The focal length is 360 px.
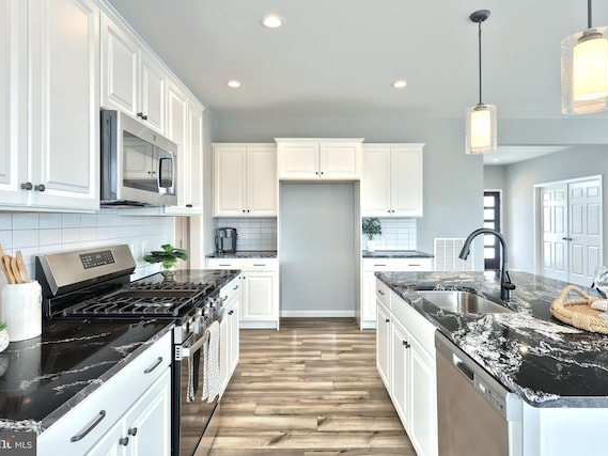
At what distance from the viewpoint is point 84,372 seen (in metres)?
1.07

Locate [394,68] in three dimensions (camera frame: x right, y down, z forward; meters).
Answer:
(0.83, -1.46, 3.30)

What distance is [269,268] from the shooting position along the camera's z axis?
4286 mm

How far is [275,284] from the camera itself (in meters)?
4.31

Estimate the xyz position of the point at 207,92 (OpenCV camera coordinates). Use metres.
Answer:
(-1.04, -1.47, 3.91)

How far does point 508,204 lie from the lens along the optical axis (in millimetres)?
8539

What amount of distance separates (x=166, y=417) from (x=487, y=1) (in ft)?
9.58

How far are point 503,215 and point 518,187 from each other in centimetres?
76

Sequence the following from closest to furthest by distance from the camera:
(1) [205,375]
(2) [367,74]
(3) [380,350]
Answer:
(1) [205,375] < (3) [380,350] < (2) [367,74]

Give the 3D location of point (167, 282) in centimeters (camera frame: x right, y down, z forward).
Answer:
(-97, 39, 255)

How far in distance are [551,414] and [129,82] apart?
246 centimetres

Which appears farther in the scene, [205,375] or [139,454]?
[205,375]

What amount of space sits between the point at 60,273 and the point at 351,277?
3.66 metres

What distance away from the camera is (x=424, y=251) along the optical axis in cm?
487

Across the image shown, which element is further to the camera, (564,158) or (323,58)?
(564,158)

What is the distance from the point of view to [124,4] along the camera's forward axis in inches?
89.9

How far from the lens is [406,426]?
2.05m

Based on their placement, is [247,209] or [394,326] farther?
[247,209]

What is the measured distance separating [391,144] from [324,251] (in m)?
1.65

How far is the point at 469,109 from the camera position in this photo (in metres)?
2.28

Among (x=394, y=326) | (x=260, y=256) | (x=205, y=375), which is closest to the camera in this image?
(x=205, y=375)

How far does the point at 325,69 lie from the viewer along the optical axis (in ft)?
10.8

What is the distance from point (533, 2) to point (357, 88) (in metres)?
1.74
